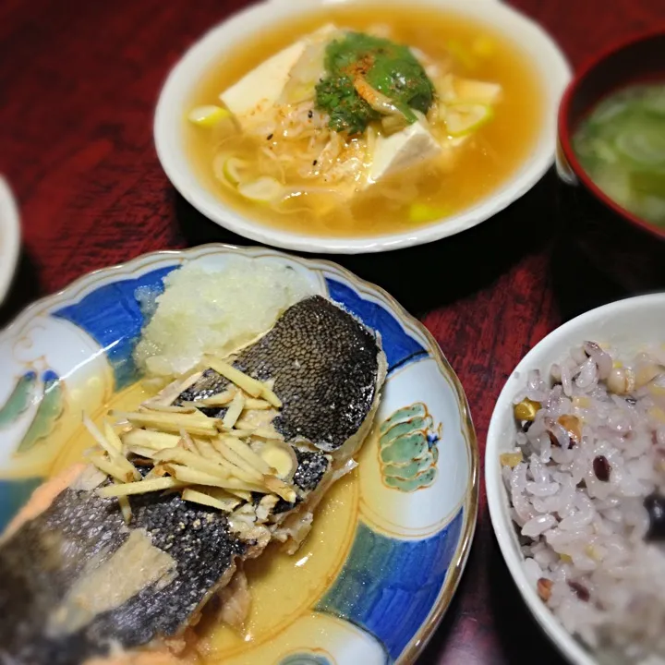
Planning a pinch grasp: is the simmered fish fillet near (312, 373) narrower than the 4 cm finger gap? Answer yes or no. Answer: no
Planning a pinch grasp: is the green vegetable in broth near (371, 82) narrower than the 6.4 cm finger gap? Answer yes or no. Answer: yes
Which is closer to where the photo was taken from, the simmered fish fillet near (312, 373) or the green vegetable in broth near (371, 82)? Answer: the simmered fish fillet
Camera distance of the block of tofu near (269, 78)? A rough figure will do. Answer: 17 in
